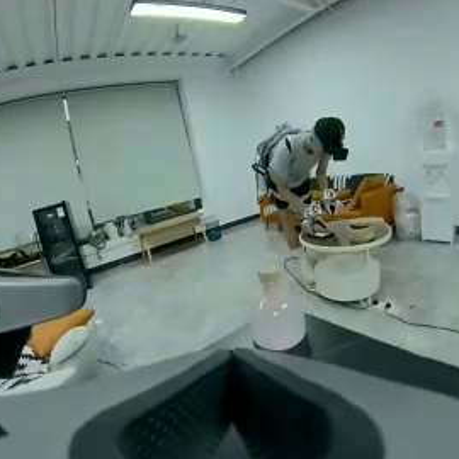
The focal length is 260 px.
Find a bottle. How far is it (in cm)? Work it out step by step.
Pixel: (279, 311)
Edge pixels: (255, 310), (303, 310)
Span in pixels = 303 − 255 = 48 px
Physical span ≈ 6.3 cm
Distance from the camera = focal length × physical span ÷ span in pixels = 260 × 6.3 ÷ 48 = 34.1 cm
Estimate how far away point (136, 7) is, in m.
1.607
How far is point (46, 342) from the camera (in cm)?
107.7
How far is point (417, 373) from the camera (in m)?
0.214
